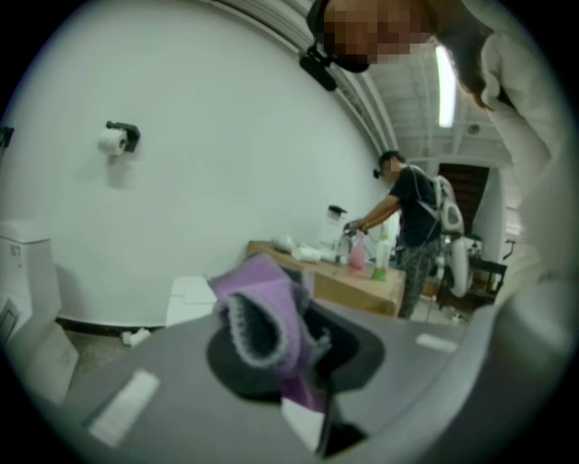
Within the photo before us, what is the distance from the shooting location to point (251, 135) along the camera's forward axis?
2.462 feet

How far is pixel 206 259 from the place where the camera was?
0.69 meters

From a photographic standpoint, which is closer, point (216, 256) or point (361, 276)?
point (361, 276)

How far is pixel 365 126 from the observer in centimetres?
159.5

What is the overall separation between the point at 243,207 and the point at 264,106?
746 millimetres

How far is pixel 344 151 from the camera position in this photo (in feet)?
4.91

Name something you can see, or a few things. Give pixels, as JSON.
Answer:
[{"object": "cloth", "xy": [262, 317]}, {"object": "person", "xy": [412, 227]}]

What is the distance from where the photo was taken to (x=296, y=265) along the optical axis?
520mm

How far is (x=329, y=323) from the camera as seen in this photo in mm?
73

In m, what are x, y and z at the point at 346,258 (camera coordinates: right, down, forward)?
(0.294, 0.143, 0.682)

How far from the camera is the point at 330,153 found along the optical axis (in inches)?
51.85

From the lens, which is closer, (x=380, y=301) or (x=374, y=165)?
(x=380, y=301)

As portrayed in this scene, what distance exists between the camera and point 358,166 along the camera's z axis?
1.82m

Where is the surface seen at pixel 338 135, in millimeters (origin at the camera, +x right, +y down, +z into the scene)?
(581, -1155, 1385)

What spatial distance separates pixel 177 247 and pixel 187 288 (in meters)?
0.30

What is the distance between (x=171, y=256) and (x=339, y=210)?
148.8 cm

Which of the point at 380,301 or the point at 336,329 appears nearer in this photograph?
the point at 336,329

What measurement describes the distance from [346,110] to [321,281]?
2.28 m
